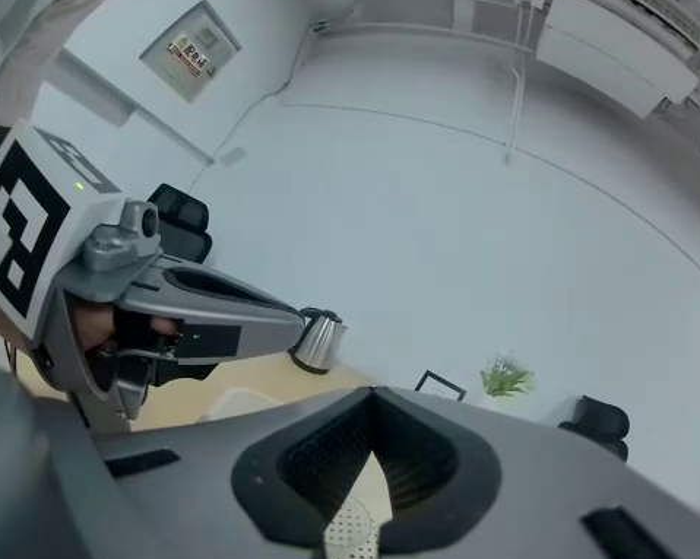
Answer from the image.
[INFO] the point at (366, 207) depth: 1.109 m.
[INFO] farther of the point at (211, 114) and the point at (421, 194): The point at (211, 114).
[INFO] dist the point at (199, 257) to the point at (366, 207): 1.034 m.
[INFO] sensor-to-point at (396, 161) distance: 1.105 m.
[INFO] nearer to lens (the point at (392, 367) / the point at (199, 257)): The point at (392, 367).
